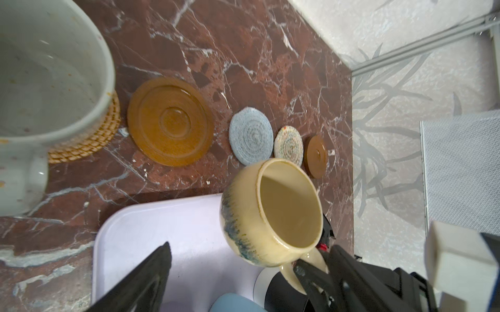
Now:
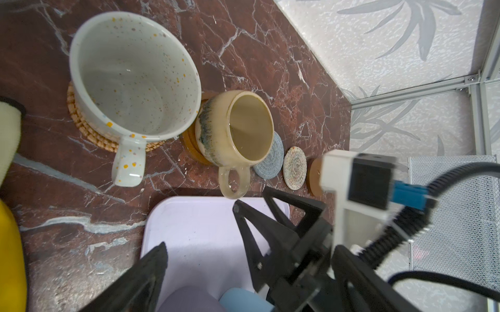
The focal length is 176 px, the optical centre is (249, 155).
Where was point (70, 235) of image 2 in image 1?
out of view
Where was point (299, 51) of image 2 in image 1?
[282, 11]
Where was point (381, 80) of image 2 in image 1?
[383, 36]
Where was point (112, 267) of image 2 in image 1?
[57, 302]
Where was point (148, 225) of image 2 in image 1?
[97, 245]
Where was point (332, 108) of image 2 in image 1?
[329, 77]
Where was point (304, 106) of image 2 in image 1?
[294, 78]
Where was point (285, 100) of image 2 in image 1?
[269, 73]
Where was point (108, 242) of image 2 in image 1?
[46, 274]
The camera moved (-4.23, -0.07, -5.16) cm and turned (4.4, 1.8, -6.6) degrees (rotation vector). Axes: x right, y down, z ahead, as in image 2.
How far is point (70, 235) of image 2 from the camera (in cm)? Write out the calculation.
Same point in image 1: out of view, so can't triangulate
Depth: about 17.8 cm
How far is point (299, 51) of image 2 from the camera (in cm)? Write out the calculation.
Same point in image 1: (282, 11)
Lens distortion: small, but non-square pixels can throw off triangulation
Depth: about 49.4 cm
